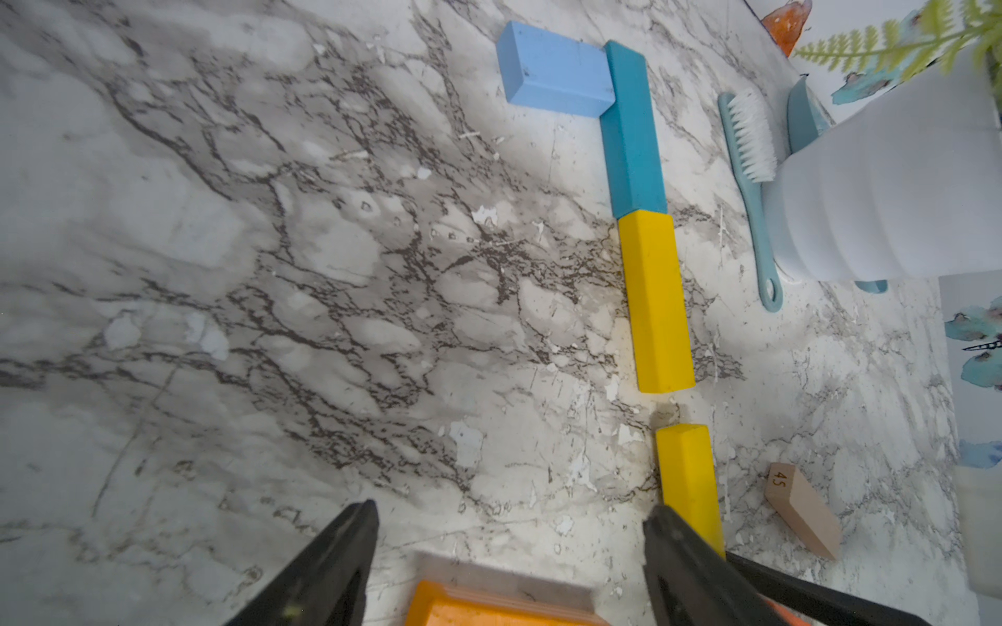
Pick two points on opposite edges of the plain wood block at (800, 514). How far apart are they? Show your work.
Actual size ≈ 3.1 cm
Edge pixels: (787, 525), (821, 498)
Apparent size = √((821 - 787)² + (525 - 498)²) = 43 px
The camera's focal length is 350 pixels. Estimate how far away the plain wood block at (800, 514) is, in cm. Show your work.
Depth = focal length · actual size / apparent size = 350 · 3.1 / 43 = 25.2 cm
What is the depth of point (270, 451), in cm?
10.7
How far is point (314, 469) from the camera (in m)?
0.11
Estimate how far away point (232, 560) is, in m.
0.10
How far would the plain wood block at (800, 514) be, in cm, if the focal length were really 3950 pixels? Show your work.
Depth = focal length · actual size / apparent size = 3950 · 3.1 / 43 = 284.8 cm
